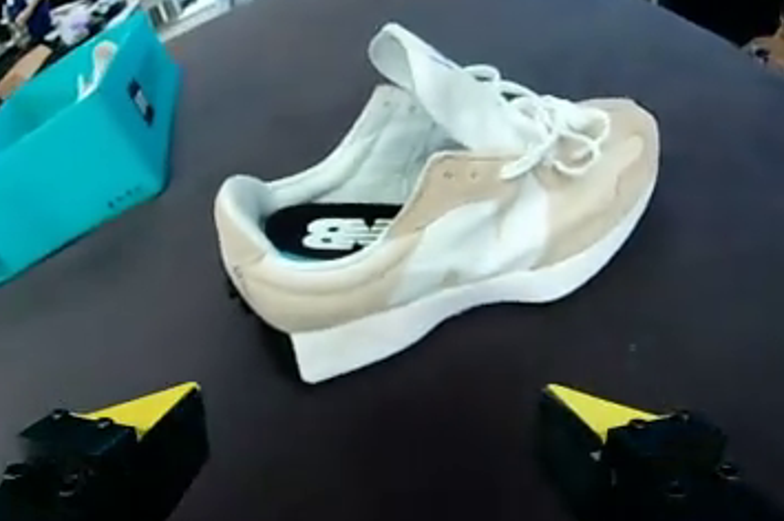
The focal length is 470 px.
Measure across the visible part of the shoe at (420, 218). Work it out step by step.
Real span: about 19.6 cm
Endpoints: (292, 345), (544, 97)
Apparent span = sqrt((544 - 292)^2 + (345 - 97)^2) = 354 px
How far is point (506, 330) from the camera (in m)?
0.260
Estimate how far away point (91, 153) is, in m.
0.416
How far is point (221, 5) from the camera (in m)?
2.397
